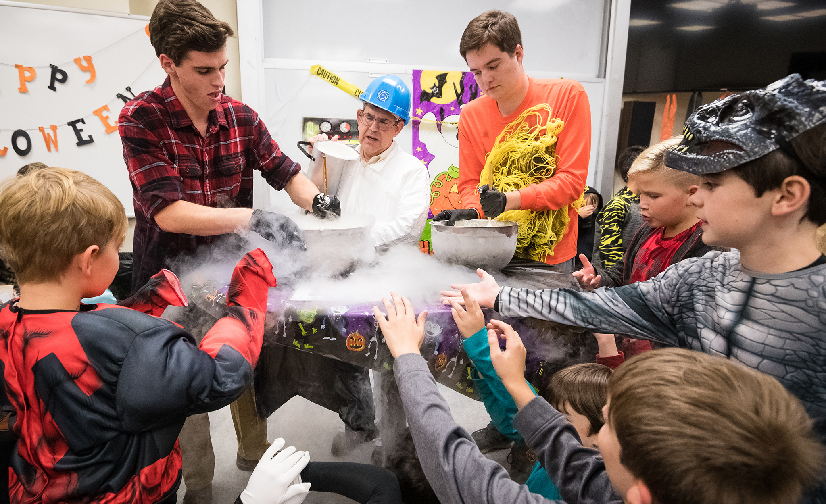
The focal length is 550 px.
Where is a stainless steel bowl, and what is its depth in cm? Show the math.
Location: (335, 242)
Edges: (282, 212), (374, 248)
Size in the image = √((374 − 282)² + (248 − 212)²) = 99 px
Real size ≈ 31.6 cm
Depth = focal length × real size ÷ size in the image = 550 × 31.6 ÷ 99 = 175.6 cm
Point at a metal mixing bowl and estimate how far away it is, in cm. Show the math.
Location: (475, 243)
Edges: (430, 240), (515, 244)
Size in the image = √((515 − 430)² + (244 − 240)²) = 85 px
Real size ≈ 28.7 cm
Depth = focal length × real size ÷ size in the image = 550 × 28.7 ÷ 85 = 185.7 cm
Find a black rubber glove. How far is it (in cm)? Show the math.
Location: (277, 229)
Edges: (252, 216), (306, 248)
Size in the image = √((306 − 252)² + (248 − 216)²) = 63 px
Real size ≈ 20.5 cm
Depth = focal length × real size ÷ size in the image = 550 × 20.5 ÷ 63 = 179.0 cm
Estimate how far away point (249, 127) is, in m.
2.221
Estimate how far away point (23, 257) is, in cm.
124.8
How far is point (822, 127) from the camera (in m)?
1.154
